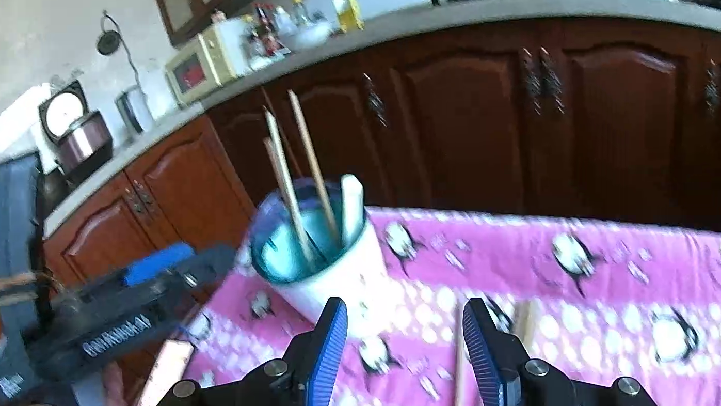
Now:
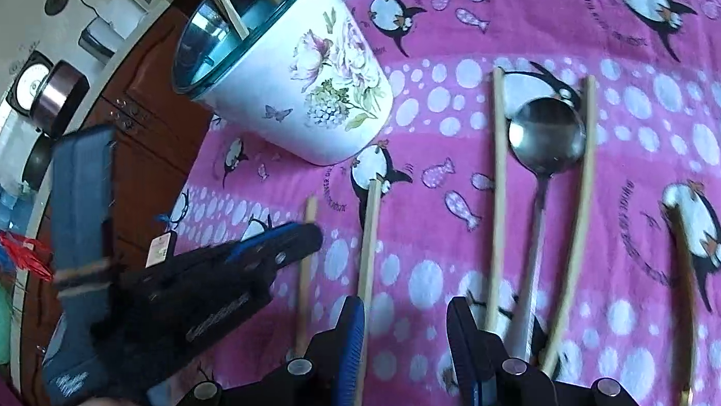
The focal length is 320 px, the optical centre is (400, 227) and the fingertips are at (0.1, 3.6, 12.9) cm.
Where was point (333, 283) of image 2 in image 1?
out of view
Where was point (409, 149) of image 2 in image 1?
[401, 346]
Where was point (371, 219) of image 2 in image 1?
[374, 387]
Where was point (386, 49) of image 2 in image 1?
[393, 266]
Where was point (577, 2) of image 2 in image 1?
[524, 258]
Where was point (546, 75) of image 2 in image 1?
[494, 307]
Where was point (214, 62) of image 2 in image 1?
[281, 257]
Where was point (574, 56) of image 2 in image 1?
[514, 295]
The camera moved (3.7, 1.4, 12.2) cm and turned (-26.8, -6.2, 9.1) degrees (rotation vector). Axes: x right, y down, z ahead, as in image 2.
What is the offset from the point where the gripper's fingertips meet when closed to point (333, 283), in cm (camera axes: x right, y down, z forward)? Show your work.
In image 1: out of view, so can't triangulate
Estimated depth ≈ 18.0 cm
Right of the camera = (x − centre x) × depth ÷ focal length = (333 − 400) × 18.0 ÷ 320 = -3.8 cm
Down from the camera = (y − centre y) × depth ÷ focal length = (283 − 227) × 18.0 ÷ 320 = 3.1 cm
Offset = (right, down, depth) − fingertips = (-3.8, 3.1, 18.0) − (0.1, 3.6, 12.9) = (-3.9, -0.5, 5.1) cm
Between the fingers? no
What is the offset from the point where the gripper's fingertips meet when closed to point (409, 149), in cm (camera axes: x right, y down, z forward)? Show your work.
In image 1: (401, 346)
Lens distortion: too large to triangulate
Estimated depth ≈ 19.3 cm
Right of the camera = (x − centre x) × depth ÷ focal length = (409 − 400) × 19.3 ÷ 320 = 0.5 cm
Down from the camera = (y − centre y) × depth ÷ focal length = (149 − 227) × 19.3 ÷ 320 = -4.7 cm
Offset = (right, down, depth) − fingertips = (0.5, -4.7, 19.3) − (0.1, 3.6, 12.9) = (0.4, -8.3, 6.4) cm
Between the fingers? no
